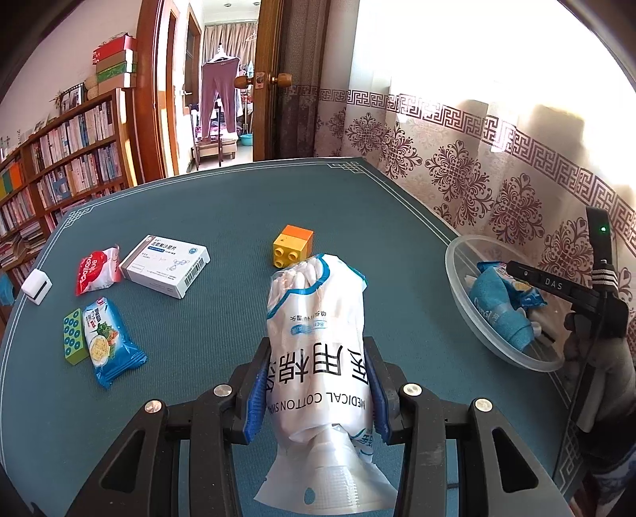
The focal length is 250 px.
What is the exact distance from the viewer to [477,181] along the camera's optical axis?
310mm

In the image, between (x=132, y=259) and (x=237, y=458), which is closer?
(x=237, y=458)

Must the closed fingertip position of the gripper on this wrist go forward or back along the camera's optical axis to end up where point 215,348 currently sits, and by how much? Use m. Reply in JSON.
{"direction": "forward", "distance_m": 0.061}

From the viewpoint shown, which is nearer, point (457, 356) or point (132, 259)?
point (457, 356)

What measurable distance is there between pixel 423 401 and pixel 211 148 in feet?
11.551

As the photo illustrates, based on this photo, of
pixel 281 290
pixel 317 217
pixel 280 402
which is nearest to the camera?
pixel 280 402

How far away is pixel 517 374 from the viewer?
0.619ft

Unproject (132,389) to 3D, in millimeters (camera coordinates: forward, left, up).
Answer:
(148, 160, -93)

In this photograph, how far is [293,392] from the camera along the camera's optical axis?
83 mm

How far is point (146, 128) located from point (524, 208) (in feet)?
5.497

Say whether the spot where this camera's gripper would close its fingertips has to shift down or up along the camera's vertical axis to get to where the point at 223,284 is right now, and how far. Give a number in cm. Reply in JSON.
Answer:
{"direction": "up", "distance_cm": 3.1}

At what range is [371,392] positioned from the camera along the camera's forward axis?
0.088 m

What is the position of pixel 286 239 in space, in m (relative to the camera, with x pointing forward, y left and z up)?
(0.256, 0.035, 0.043)

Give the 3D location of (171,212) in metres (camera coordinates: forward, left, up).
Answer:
(0.337, 0.243, 0.111)

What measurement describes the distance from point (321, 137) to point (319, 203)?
0.619m

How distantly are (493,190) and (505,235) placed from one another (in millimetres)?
119

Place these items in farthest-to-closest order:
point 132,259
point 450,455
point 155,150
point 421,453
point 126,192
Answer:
point 155,150 → point 126,192 → point 132,259 → point 450,455 → point 421,453

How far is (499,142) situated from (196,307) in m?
0.453

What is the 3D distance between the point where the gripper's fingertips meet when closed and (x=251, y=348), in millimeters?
91

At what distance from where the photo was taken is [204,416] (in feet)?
0.208

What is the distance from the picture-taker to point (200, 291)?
23.5 centimetres

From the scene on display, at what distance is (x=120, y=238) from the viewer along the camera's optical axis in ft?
0.925

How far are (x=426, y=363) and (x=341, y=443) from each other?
16.3 centimetres

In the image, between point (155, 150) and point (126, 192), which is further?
point (155, 150)

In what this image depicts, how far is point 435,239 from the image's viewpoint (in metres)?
0.347

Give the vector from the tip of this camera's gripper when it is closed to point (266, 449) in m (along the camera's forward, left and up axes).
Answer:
(0.010, 0.037, -0.084)

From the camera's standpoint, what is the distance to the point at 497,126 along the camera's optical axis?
0.237 metres
